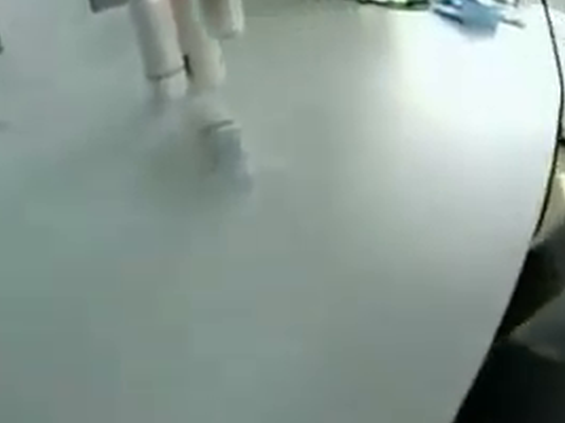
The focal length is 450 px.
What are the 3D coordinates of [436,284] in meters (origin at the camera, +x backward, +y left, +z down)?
(-0.247, -0.090, 0.037)

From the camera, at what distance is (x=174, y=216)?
299 mm

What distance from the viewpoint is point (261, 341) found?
21.4cm

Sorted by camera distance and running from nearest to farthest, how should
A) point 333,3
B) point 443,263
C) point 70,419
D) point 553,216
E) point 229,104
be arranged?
point 70,419 → point 443,263 → point 553,216 → point 229,104 → point 333,3

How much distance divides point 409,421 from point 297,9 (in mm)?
870

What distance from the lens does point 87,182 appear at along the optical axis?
1.131 feet

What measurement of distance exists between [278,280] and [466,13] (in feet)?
2.774

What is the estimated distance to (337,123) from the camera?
41.1 centimetres

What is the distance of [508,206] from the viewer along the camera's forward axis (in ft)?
1.030

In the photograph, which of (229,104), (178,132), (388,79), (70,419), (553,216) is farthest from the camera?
(388,79)

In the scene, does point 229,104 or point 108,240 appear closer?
point 108,240

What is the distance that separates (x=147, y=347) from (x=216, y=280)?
5.7cm

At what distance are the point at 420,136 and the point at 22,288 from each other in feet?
1.128

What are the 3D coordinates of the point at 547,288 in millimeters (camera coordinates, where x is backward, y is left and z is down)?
(-261, -179, 38)

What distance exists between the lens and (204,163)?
13.96 inches

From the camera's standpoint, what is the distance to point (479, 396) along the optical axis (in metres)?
0.198

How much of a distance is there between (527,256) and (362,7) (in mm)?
787

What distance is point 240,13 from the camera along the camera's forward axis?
1.118ft

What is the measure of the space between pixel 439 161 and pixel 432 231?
9.8cm

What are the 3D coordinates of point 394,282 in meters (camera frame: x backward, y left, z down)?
(-0.248, -0.064, 0.037)

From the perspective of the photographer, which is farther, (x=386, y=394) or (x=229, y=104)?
(x=229, y=104)

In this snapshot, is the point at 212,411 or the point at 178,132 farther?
the point at 178,132

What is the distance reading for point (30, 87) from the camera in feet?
1.995
